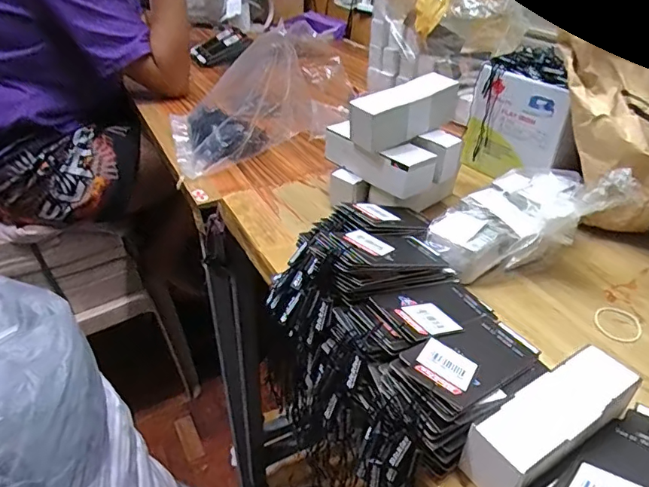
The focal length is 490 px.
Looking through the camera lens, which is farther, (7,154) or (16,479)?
(7,154)

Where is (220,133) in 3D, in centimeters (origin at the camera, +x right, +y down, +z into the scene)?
(-14.7, -15.6, 69.4)

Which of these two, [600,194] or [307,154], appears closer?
[600,194]

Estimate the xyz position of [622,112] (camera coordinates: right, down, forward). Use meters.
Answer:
(0.298, -0.131, 0.491)

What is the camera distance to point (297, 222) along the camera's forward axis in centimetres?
54.5

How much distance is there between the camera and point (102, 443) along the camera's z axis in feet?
1.688

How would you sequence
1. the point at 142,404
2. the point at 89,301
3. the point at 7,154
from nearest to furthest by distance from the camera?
the point at 7,154
the point at 89,301
the point at 142,404

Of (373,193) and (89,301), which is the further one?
(89,301)

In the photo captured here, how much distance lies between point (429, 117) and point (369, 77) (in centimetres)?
46.8

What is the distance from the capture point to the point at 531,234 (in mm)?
456

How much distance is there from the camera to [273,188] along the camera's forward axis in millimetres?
610

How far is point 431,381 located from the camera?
29.8 cm

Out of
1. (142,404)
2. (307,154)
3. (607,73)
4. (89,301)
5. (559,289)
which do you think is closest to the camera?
(559,289)

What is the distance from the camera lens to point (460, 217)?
0.483 m

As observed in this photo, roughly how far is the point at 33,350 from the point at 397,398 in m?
0.385

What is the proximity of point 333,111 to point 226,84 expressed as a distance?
0.538 feet

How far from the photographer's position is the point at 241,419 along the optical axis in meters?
0.820

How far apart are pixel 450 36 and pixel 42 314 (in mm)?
688

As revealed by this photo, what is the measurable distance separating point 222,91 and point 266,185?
195 mm

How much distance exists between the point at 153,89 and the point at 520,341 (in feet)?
2.676

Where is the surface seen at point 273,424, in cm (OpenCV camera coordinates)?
(-8.7, 30.9, 83.8)

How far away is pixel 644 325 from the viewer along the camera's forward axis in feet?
1.402

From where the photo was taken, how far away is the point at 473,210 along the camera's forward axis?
0.487m
